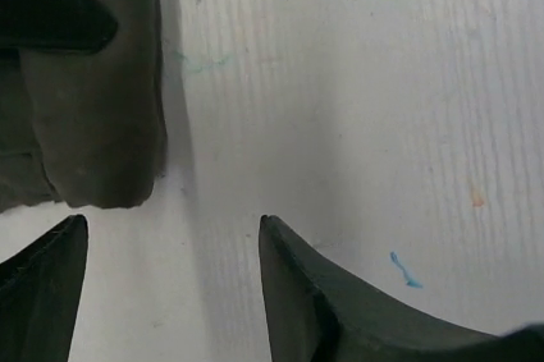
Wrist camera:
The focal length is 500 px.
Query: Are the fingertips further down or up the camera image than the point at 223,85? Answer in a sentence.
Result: In the camera image, the fingertips appear further down.
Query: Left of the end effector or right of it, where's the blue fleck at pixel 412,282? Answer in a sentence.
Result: With respect to the fingers, the blue fleck at pixel 412,282 is located on the right.
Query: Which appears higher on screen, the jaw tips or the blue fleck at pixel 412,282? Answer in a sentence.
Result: In the picture, the jaw tips appear higher than the blue fleck at pixel 412,282.
